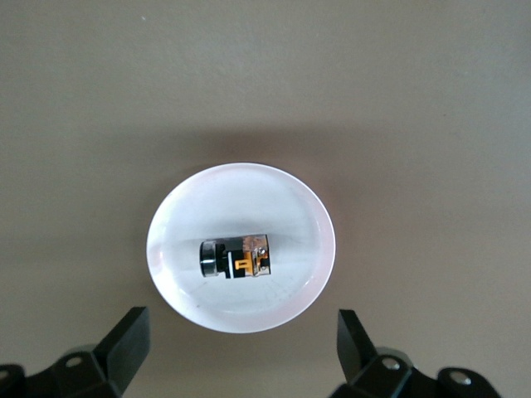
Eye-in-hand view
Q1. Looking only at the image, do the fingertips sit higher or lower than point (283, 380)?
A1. In the image, the fingertips appear higher than point (283, 380).

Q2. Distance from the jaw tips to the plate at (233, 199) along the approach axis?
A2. About 15.9 cm.

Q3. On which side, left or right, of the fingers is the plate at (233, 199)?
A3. That's left.

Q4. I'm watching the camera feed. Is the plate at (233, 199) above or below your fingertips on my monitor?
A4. In the shot, the plate at (233, 199) is above the fingertips.

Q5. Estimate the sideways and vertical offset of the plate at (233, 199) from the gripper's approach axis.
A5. Go 2.1 cm left and 4.3 cm up.

